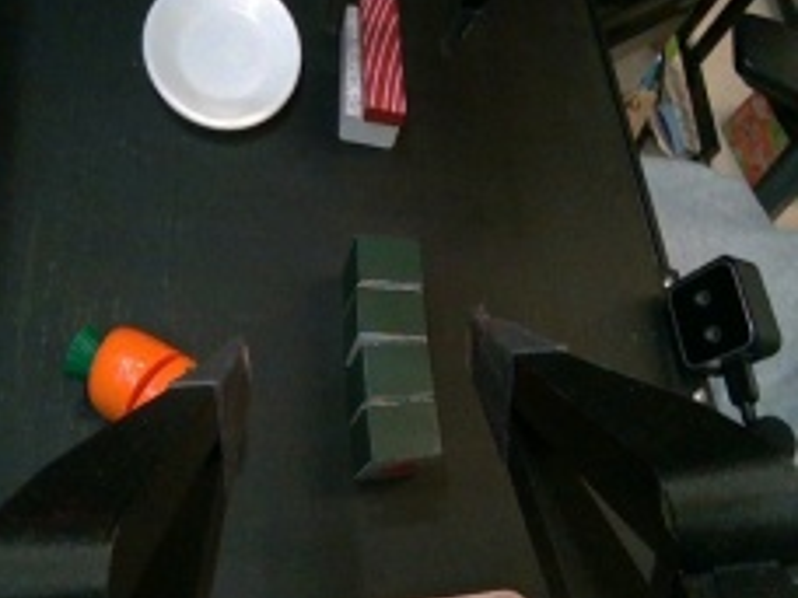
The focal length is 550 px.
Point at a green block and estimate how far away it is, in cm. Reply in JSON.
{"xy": [386, 442], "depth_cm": 25.6}
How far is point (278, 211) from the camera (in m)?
0.327
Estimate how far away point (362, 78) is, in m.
0.336
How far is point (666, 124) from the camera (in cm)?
128.9
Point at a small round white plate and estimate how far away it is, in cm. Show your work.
Position in the image: (222, 50)
Opposite edges: (145, 48), (299, 48)
Span in the image = 299 − 145 = 154 px
Actual span ≈ 9.5 cm
Depth = focal length × actual span ÷ span in the image = 550 × 9.5 ÷ 154 = 33.9 cm
